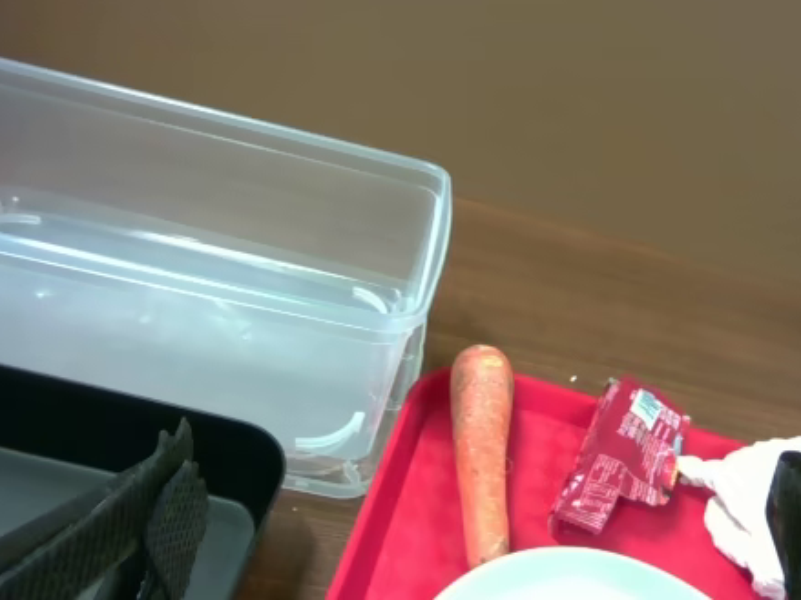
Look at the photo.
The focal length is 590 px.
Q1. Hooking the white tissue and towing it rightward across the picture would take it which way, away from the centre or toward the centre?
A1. Away from the centre.

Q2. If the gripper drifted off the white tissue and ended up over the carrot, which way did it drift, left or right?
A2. Left.

